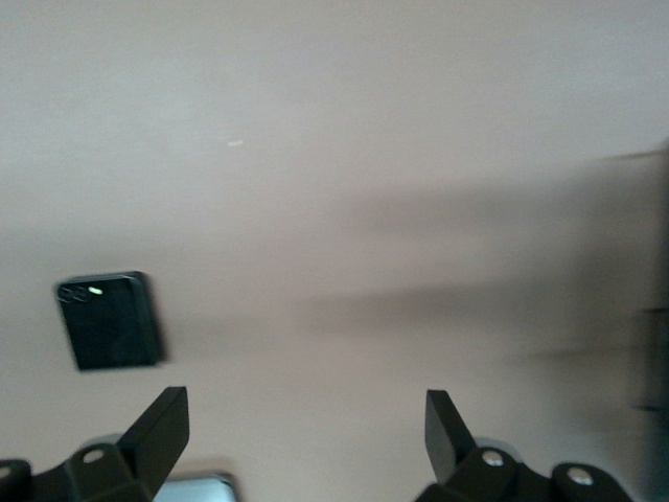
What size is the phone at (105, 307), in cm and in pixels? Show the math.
Actual span ≈ 8.1 cm
Opposite edges: (99, 275), (117, 367)
Span in the image = √((117 − 99)² + (367 − 275)²) = 94 px
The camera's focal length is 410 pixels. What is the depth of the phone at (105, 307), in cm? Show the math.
Depth = focal length × actual span ÷ span in the image = 410 × 8.1 ÷ 94 = 35.3 cm
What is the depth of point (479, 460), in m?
0.104
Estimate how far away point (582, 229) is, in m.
0.307
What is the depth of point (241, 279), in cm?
32.8
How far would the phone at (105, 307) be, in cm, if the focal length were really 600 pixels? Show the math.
Depth = focal length × actual span ÷ span in the image = 600 × 8.1 ÷ 94 = 51.7 cm
